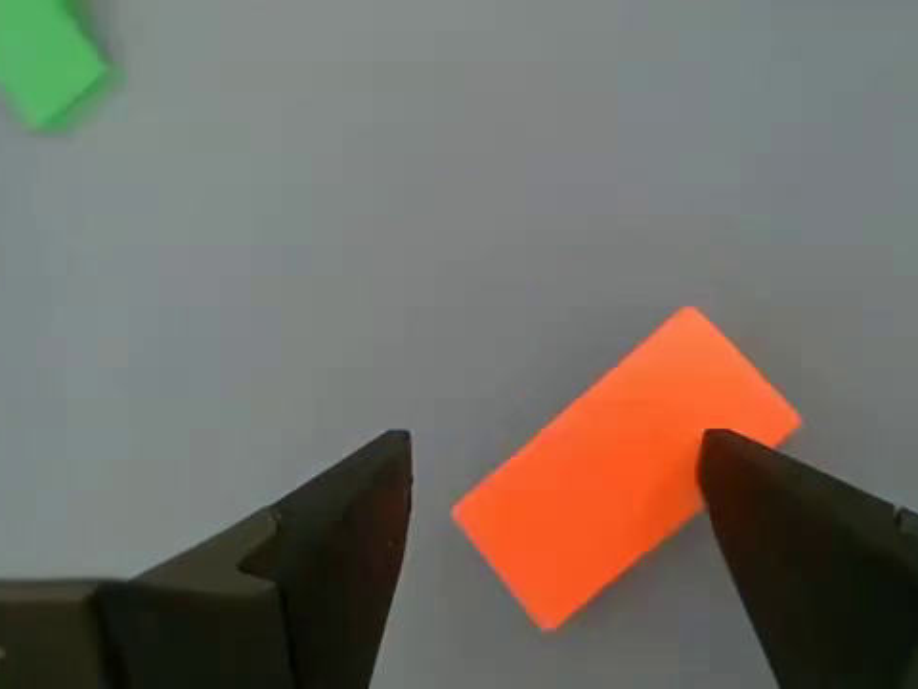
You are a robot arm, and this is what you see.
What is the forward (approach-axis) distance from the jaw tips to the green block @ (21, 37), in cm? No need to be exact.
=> 10
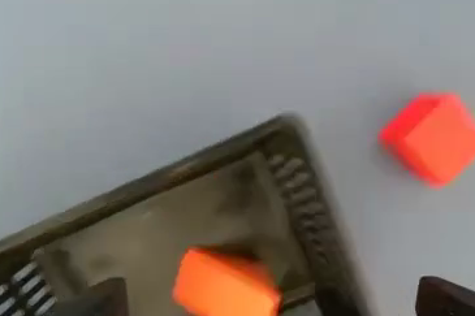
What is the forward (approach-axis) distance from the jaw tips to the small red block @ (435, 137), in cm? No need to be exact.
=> 9
